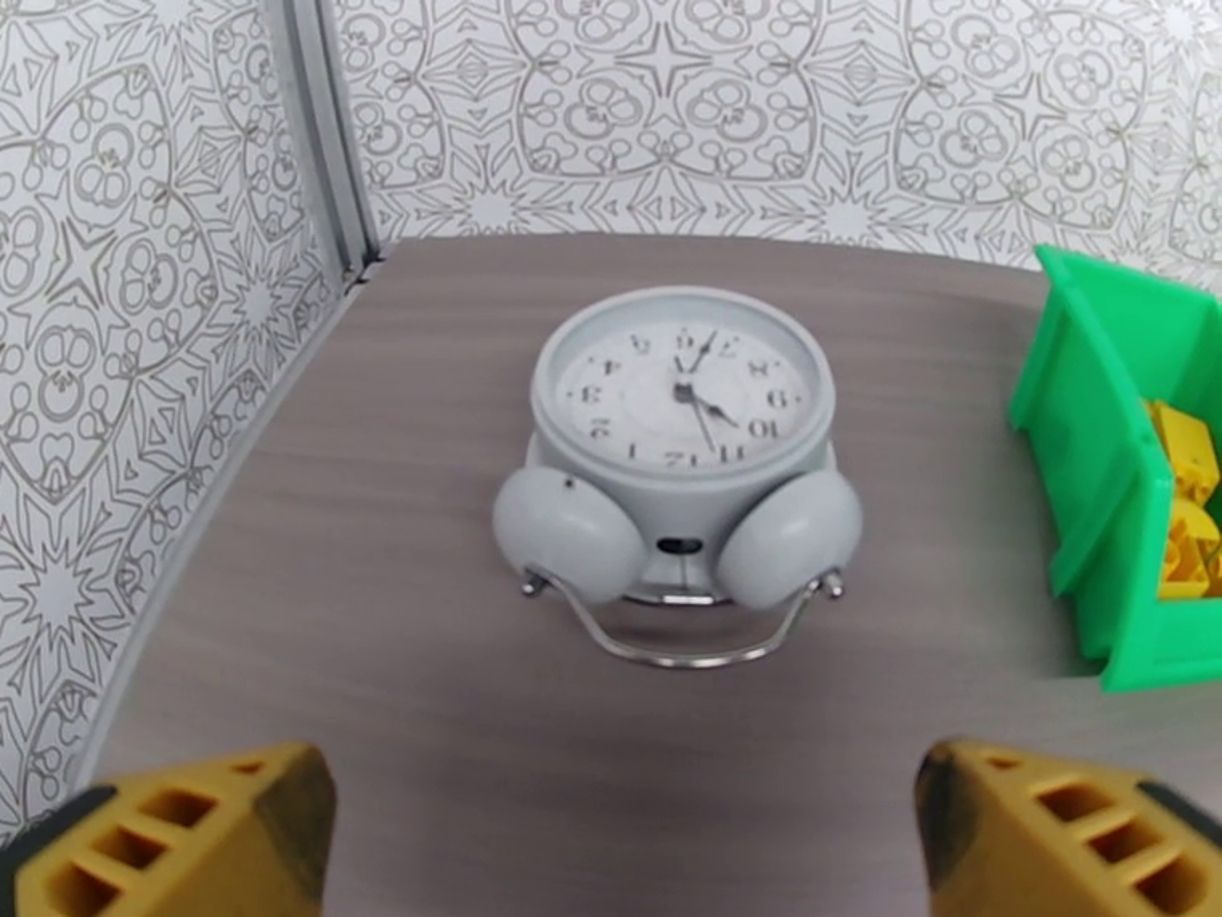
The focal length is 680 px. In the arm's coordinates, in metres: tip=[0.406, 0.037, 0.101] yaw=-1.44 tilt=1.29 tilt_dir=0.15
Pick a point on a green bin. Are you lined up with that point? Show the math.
Green bin: at (1126, 338)
Where the gripper would land if lowered vertically: (632, 892)
Offset right in the picture ≈ 0.238 m
Offset up in the picture ≈ 0.181 m
Picture right, in the arm's axes = (cos(yaw), sin(yaw)) = (cos(-1.44), sin(-1.44)) = (0.130, -0.991)
Picture up, in the arm's axes = (-sin(yaw), cos(yaw)) = (0.991, 0.130)
Move = offset right × picture right + offset up × picture up = 0.238 × (0.130, -0.991) + 0.181 × (0.991, 0.130) = (0.210, -0.212) m
New position = tip + move = (0.406, 0.037) + (0.210, -0.212) = (0.616, -0.175) m
Length of the move = √(0.210² + (-0.212)²) = 0.298 m
Lined up (within 0.02 m)? 0.298 ≥ 0.02, so no
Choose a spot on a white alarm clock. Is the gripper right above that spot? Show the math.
White alarm clock: at (680, 482)
Where the gripper would land if lowered vertically: (632, 892)
Offset right in the picture ≈ 0.017 m
Offset up in the picture ≈ 0.103 m
Picture right, in the arm's axes = (cos(yaw), sin(yaw)) = (cos(-1.44), sin(-1.44)) = (0.130, -0.991)
Picture up, in the arm's axes = (-sin(yaw), cos(yaw)) = (0.991, 0.130)
Move = offset right × picture right + offset up × picture up = 0.017 × (0.130, -0.991) + 0.103 × (0.991, 0.130) = (0.104, -0.003) m
New position = tip + move = (0.406, 0.037) + (0.104, -0.003) = (0.510, 0.034) m
Length of the move = √(0.104² + (-0.003)²) = 0.104 m
Lined up (within 0.02 m)? 0.104 ≥ 0.02, so no
